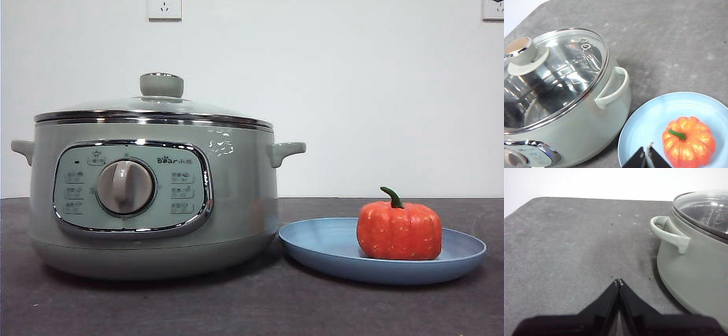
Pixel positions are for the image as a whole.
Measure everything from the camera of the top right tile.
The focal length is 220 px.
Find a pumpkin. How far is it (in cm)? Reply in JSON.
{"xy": [689, 142], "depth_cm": 31.2}
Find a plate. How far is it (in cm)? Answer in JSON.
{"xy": [725, 135], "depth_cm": 35.9}
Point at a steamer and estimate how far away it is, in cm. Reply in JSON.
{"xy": [579, 125], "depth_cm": 32.2}
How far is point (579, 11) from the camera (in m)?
0.805
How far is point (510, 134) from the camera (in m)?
0.302
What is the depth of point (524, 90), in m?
0.431
